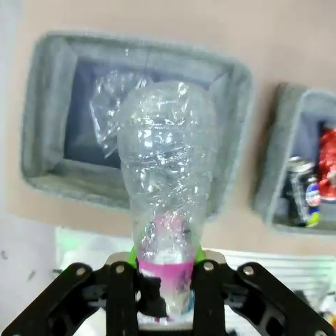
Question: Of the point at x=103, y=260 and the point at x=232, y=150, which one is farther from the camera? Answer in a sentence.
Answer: The point at x=103, y=260 is the more distant one.

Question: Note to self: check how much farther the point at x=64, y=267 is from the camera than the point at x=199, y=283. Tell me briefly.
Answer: Around 46.8 cm deeper.

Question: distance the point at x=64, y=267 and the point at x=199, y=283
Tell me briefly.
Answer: Around 57.8 cm.

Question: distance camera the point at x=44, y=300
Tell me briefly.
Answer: Somewhere near 8.0 cm.

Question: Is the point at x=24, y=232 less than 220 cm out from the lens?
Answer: yes

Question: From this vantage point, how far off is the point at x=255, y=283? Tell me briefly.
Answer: Looks like 9.6 cm.

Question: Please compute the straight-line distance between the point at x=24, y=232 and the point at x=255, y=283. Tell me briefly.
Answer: 172.0 cm

